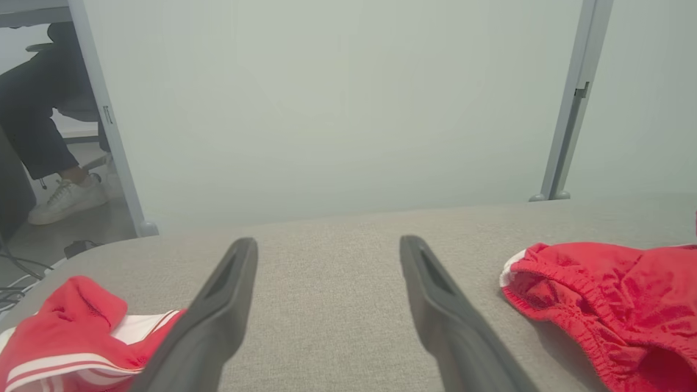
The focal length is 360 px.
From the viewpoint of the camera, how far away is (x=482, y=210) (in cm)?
54.5

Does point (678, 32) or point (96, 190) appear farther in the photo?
point (96, 190)

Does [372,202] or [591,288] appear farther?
[372,202]

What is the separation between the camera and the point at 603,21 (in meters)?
0.777

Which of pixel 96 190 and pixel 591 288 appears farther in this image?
pixel 96 190

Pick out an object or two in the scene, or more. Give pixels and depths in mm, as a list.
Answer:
- jersey (48, 374): 208 mm
- shorts (636, 308): 298 mm

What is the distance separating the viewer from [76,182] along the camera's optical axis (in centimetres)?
149.0

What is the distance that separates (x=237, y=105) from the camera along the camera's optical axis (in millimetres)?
750

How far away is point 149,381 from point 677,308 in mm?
359

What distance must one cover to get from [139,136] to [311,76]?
381mm

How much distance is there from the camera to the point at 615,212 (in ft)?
1.738

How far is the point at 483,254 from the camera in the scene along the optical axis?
422mm

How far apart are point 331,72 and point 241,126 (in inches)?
8.60

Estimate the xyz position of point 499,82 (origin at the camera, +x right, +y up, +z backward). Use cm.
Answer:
(32.2, 24.1, -80.2)

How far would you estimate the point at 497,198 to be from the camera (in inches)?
35.65

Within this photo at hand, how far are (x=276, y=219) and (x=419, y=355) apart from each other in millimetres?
621

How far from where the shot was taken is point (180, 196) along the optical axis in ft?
2.665

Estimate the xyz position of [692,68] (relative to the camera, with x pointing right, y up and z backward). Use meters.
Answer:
(0.783, 0.293, -0.838)
